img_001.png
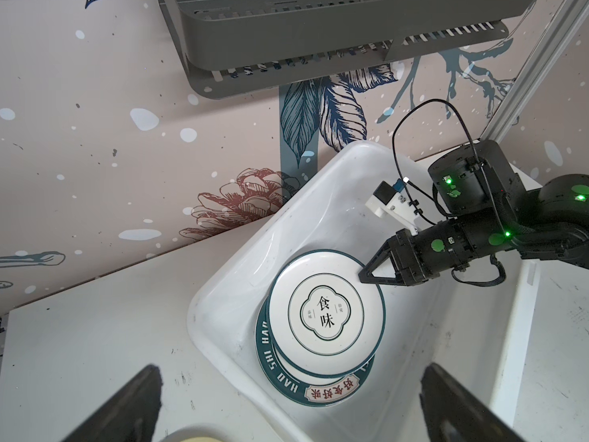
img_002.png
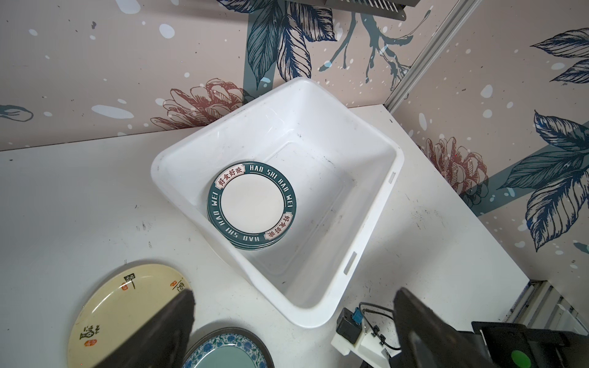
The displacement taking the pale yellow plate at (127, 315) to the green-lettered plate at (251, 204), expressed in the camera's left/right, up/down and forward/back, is 0.163 meters right, 0.140 meters up and 0.130 meters forward.
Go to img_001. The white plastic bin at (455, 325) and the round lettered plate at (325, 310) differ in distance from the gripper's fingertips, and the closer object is the round lettered plate.
